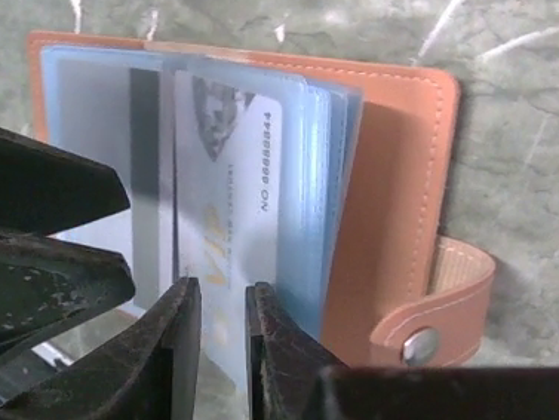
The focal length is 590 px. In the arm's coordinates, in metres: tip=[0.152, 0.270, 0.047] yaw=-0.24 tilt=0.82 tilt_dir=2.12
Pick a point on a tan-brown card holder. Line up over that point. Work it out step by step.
Tan-brown card holder: at (384, 291)
Going straight down, the gripper lands at: (253, 274)
Error right in the image ≈ 0.028 m
Error up in the image ≈ -0.005 m
Image right, in the arm's axes = (cos(yaw), sin(yaw)) = (cos(-0.24), sin(-0.24)) = (0.971, -0.238)
Image up, in the arm's axes = (-sin(yaw), cos(yaw)) = (0.238, 0.971)
Move = error right × image right + error up × image up = 0.028 × (0.971, -0.238) + (-0.005) × (0.238, 0.971) = (0.026, -0.012) m
Goal = tip + move = (0.152, 0.270) + (0.026, -0.012) = (0.178, 0.258) m
Distance to move = √(0.026² + (-0.012)²) = 0.029 m
Already lined up (within 0.02 m)? 0.029 ≥ 0.02, so no
